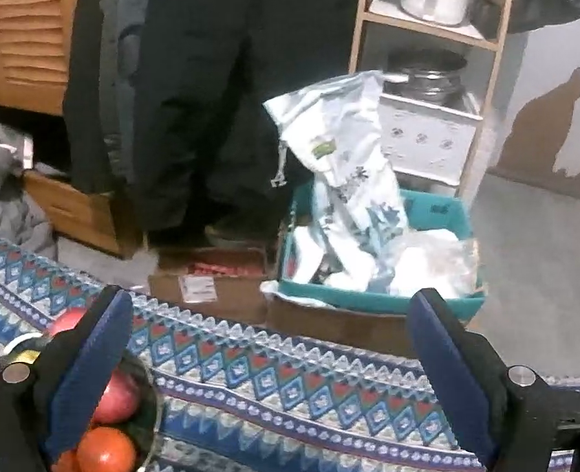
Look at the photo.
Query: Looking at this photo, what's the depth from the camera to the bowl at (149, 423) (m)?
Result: 0.374 m.
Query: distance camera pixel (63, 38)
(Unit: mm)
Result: About 647 mm.
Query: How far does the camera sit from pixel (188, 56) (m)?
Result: Maybe 0.538 m.
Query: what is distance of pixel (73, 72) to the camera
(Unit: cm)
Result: I'd say 62.1 cm.
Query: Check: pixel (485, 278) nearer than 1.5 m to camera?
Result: yes
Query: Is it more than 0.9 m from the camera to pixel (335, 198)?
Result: no
